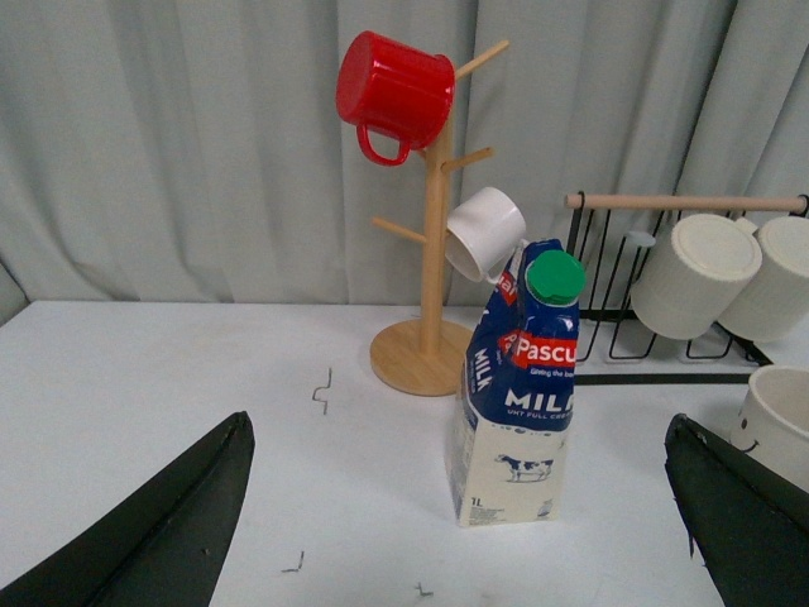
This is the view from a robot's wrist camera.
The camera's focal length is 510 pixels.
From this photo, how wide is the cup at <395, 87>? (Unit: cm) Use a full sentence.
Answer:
The real width of the cup at <395, 87> is roughly 8.8 cm.
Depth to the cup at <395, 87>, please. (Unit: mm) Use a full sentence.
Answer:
Looking through the camera, the cup at <395, 87> is about 356 mm away.
